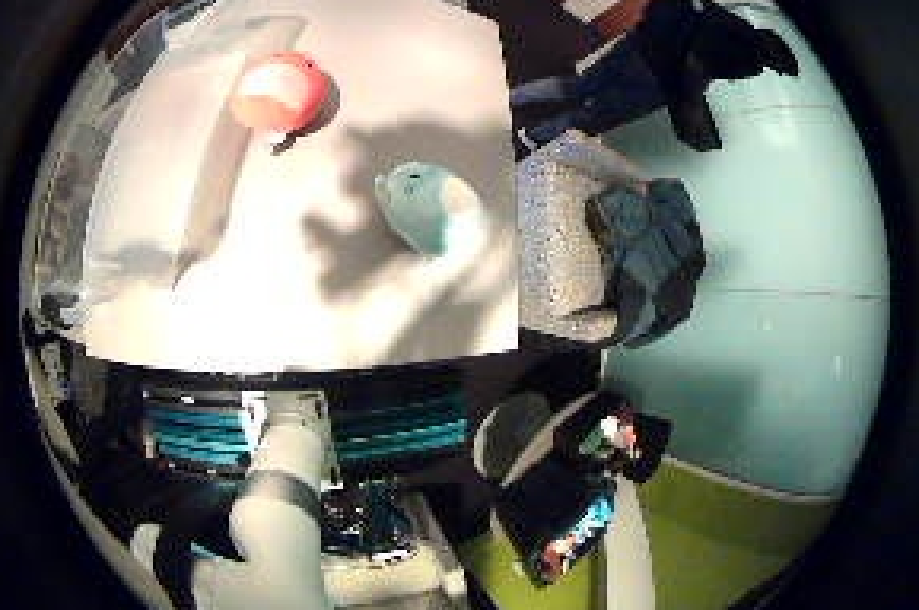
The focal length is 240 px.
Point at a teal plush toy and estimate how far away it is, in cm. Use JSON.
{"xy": [430, 208], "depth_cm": 24.4}
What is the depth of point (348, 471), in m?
0.34
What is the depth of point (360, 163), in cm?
29.0
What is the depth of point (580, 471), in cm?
72.3
